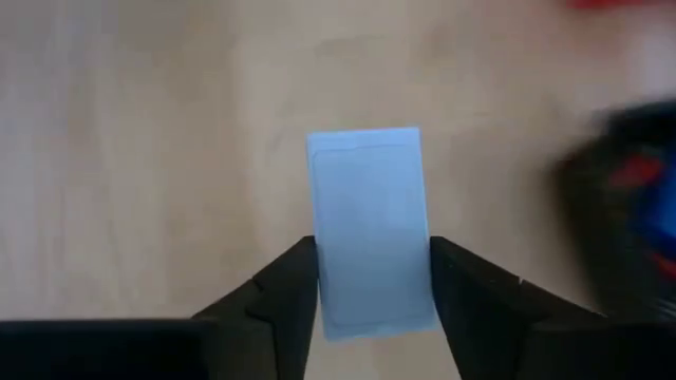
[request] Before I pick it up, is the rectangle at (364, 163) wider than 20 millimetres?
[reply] yep
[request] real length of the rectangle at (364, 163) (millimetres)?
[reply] Probably 61 millimetres.
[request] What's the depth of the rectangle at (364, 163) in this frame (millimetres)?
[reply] Roughly 101 millimetres.
